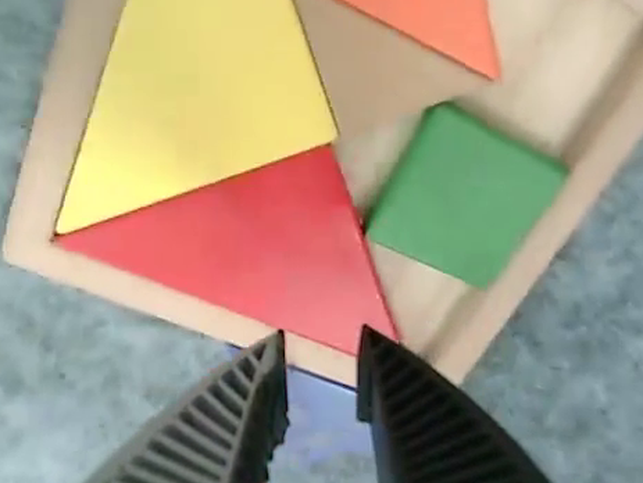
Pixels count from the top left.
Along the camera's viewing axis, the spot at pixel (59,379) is 173 mm out.
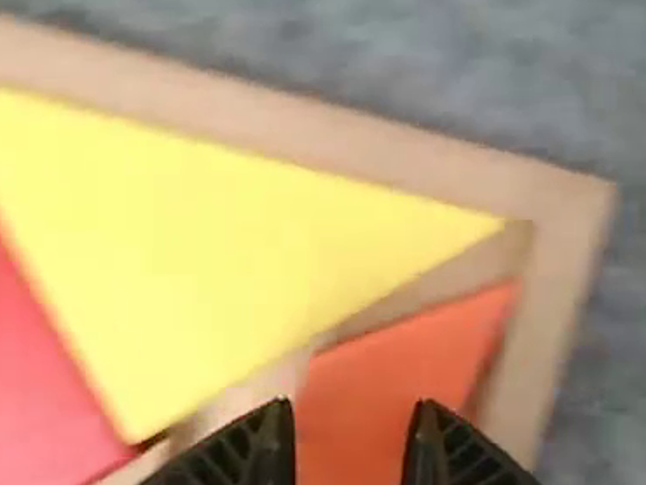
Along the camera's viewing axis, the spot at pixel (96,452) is 128 mm out.
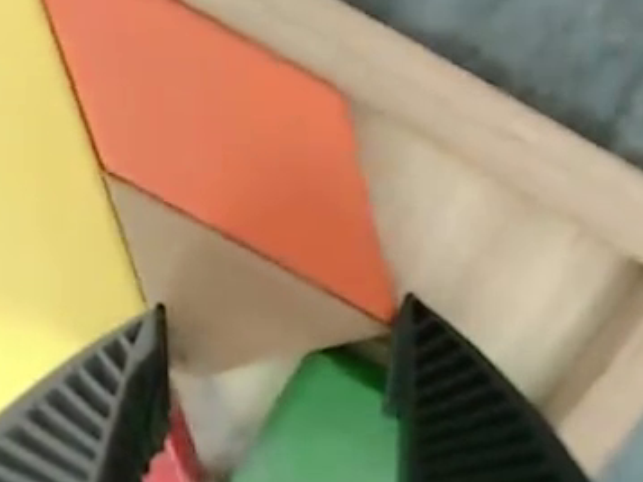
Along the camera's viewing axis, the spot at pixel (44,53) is 104 mm out.
